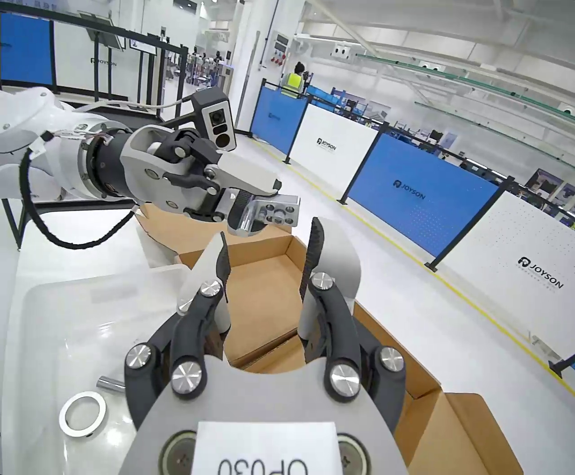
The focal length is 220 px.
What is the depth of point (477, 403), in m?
0.311
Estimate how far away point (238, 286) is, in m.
0.471
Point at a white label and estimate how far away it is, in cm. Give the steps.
Location: (226, 447)
Endpoints: (195, 448), (338, 448)
Apparent size = 338 - 195 = 143 px
Physical size ≈ 3.2 cm
Distance = focal length * physical size / apparent size = 220 * 3.2 / 143 = 4.9 cm
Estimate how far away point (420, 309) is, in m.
1.566
